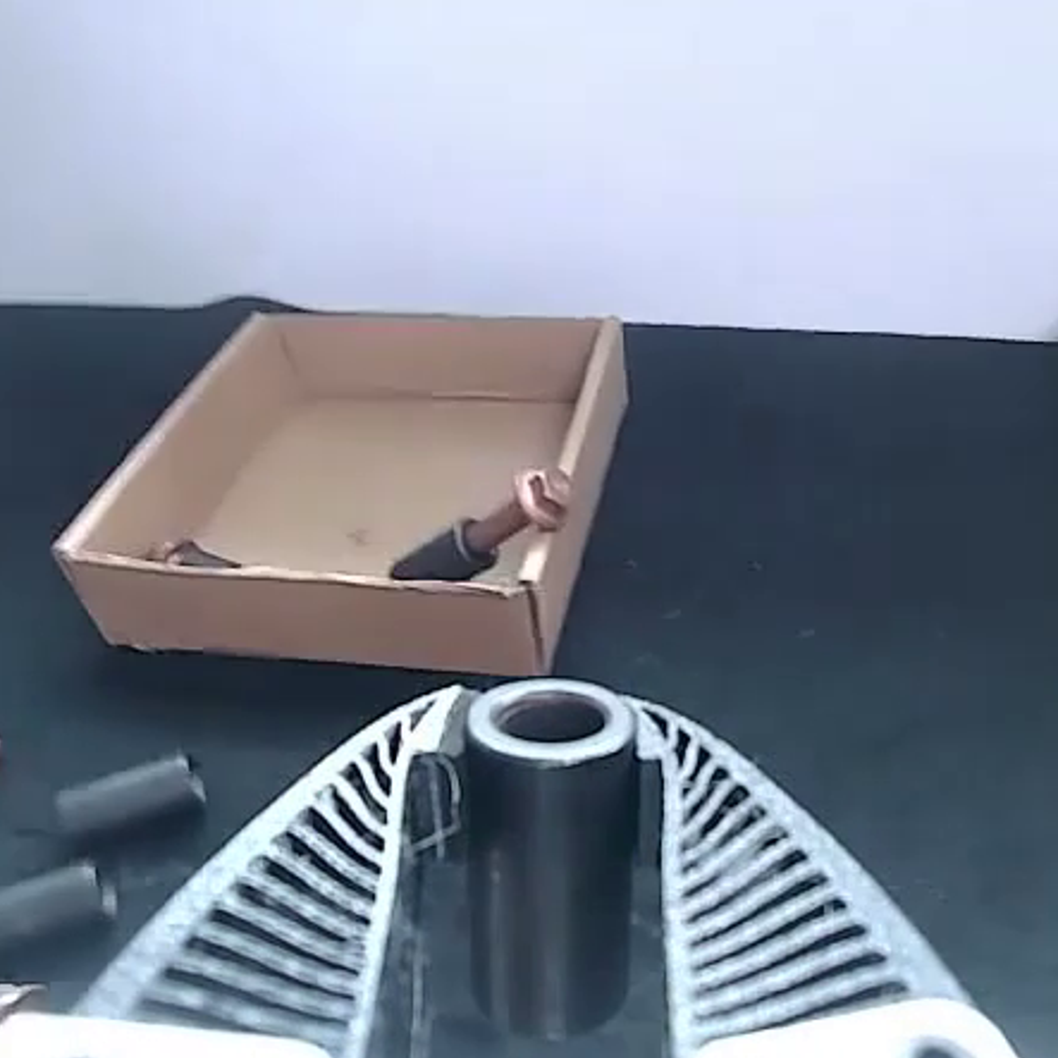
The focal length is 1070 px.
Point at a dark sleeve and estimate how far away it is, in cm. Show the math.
Location: (550, 875)
Endpoints: (552, 681), (552, 1040)
Size in the image = 1040 - 681 = 359 px
Physical size: about 4.2 cm
Depth = focal length * physical size / size in the image = 1070 * 4.2 / 359 = 12.5 cm
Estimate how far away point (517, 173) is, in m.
0.46
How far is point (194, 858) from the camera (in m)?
0.28
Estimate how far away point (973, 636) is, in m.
0.33
